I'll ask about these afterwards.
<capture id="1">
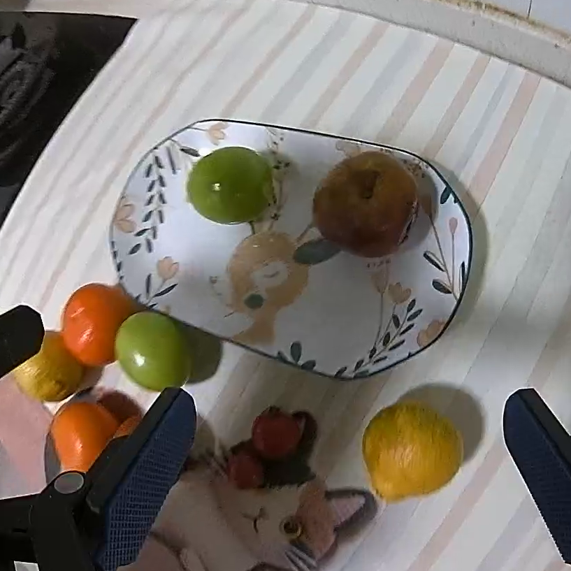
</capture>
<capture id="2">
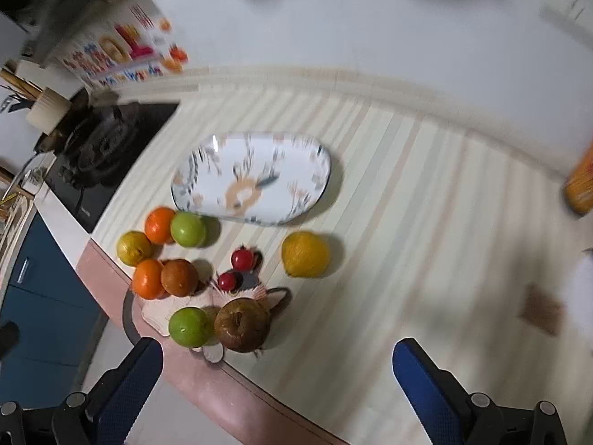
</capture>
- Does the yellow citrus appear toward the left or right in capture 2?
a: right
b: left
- b
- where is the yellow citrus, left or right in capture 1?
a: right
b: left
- a
